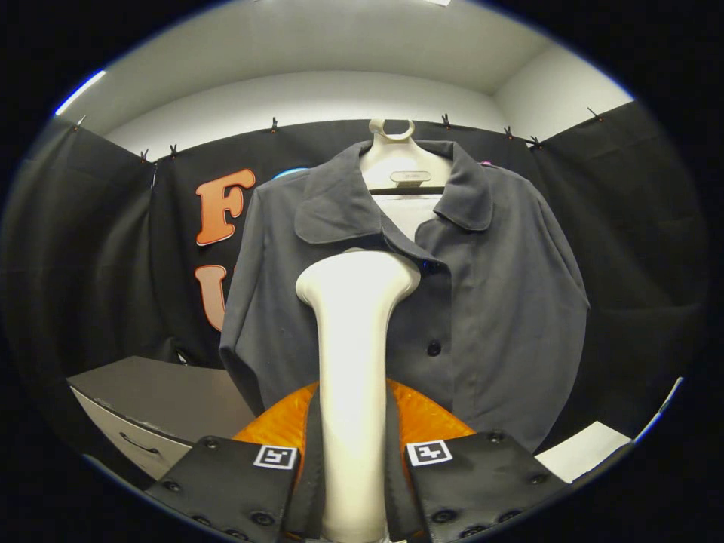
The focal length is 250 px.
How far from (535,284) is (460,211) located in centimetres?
13.8

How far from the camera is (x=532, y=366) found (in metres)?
0.228

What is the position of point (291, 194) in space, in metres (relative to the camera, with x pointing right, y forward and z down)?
(-0.082, 0.272, -0.106)

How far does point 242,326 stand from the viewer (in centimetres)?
20.4

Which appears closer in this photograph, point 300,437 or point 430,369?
point 300,437

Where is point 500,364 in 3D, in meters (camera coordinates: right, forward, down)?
(0.160, 0.232, 0.120)

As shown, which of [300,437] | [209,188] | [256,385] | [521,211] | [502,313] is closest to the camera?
[300,437]

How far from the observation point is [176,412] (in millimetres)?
261

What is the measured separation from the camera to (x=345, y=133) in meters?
0.951

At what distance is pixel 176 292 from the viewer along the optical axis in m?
0.895

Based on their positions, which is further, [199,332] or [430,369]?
[199,332]

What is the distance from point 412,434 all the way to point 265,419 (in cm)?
6.5

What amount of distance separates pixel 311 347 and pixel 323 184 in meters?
0.204

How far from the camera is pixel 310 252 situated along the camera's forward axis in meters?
0.248

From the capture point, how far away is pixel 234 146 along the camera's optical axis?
929 millimetres

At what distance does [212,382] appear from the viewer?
1.343ft

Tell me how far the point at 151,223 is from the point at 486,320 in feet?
4.488

